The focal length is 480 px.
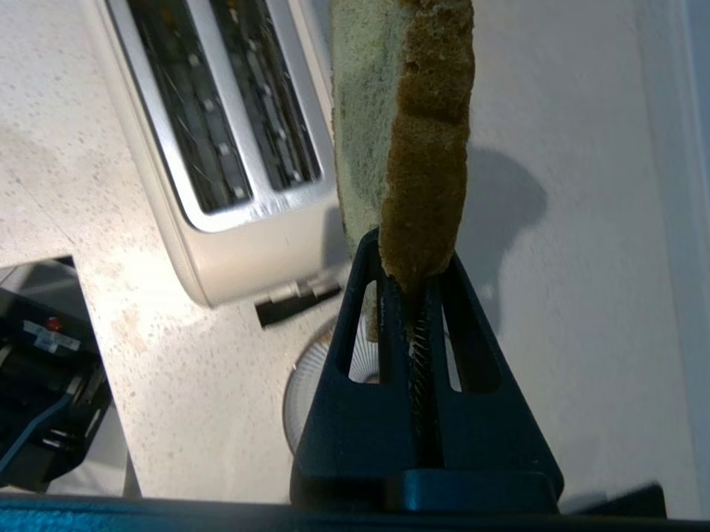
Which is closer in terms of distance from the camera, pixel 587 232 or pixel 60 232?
pixel 60 232

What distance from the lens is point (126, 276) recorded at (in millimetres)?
423

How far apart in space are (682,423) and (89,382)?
1079 mm

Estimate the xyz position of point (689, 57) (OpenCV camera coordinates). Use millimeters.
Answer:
(328, -205, 462)

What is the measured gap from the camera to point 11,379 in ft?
3.28

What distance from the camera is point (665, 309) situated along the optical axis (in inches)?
21.13

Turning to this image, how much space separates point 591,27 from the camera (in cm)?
49.0

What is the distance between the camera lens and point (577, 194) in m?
0.50

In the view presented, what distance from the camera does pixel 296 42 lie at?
0.27 metres

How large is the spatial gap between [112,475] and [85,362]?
24.7 cm

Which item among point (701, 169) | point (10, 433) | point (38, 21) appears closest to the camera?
point (38, 21)

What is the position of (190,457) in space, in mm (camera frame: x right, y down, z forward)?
(-154, 180, 447)

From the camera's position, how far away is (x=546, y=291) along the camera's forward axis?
0.50 meters

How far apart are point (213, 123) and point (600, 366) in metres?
0.48

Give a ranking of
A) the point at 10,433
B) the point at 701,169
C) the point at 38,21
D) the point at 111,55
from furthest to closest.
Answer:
the point at 10,433 > the point at 701,169 > the point at 38,21 > the point at 111,55

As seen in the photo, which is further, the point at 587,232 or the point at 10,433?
the point at 10,433

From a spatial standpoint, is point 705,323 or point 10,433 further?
point 10,433

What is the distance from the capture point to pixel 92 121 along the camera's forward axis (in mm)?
409

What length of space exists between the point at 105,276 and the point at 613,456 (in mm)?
570

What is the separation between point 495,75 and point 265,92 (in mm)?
291

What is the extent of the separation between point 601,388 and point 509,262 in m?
0.18

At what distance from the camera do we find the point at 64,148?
0.41 m

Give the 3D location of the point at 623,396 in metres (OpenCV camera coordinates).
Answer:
(0.305, 0.148, 0.536)
